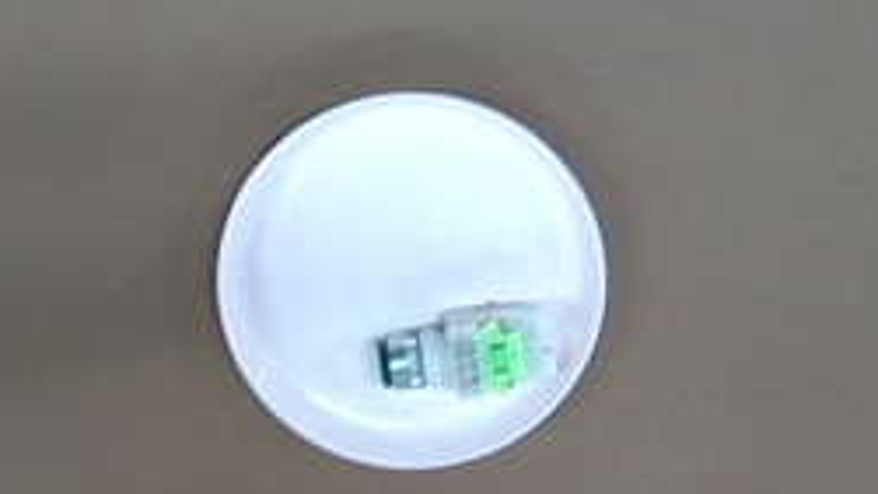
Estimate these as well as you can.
Q1. Give me the depth of the pale pink plate. Answer in cm. Leave out the unit.
A1. 65.1

Q2. In the real world, how wide is the pale pink plate (cm)? Leave out the unit.
A2. 18.5

